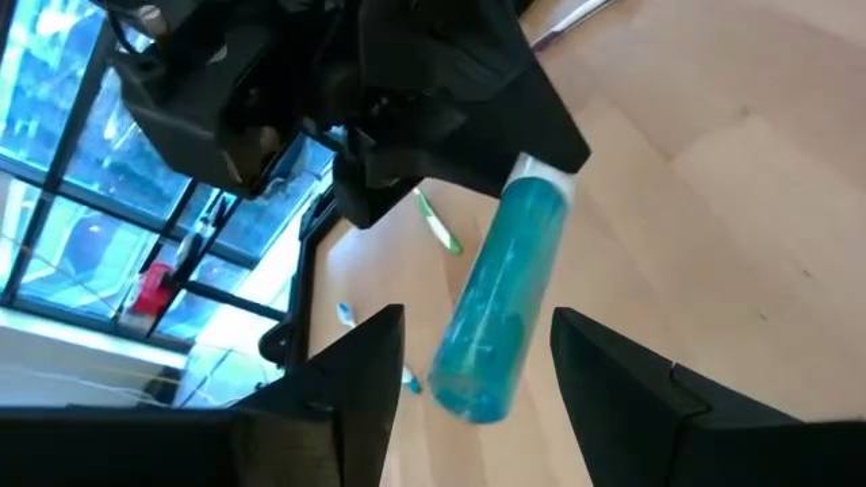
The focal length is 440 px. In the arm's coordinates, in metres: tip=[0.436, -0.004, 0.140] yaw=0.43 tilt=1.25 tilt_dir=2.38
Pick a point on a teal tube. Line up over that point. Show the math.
Teal tube: pixel (474, 378)
Going straight down, the gripper lands at: (477, 324)
Error right in the picture ≈ -0.001 m
Error up in the picture ≈ -0.014 m
Picture right, in the arm's axes = (cos(yaw), sin(yaw)) = (cos(0.43), sin(0.43)) = (0.909, 0.417)
Picture up, in the arm's axes = (-sin(yaw), cos(yaw)) = (-0.417, 0.909)
Move = error right × picture right + error up × picture up = -0.001 × (0.909, 0.417) + (-0.014) × (-0.417, 0.909) = (0.005, -0.013) m
Target = tip + move = (0.436, -0.004) + (0.005, -0.013) = (0.441, -0.017) m
Length of the move = √(0.005² + (-0.013)²) = 0.014 m
Already lined up (within 0.02 m)? 0.014 < 0.02, so yes
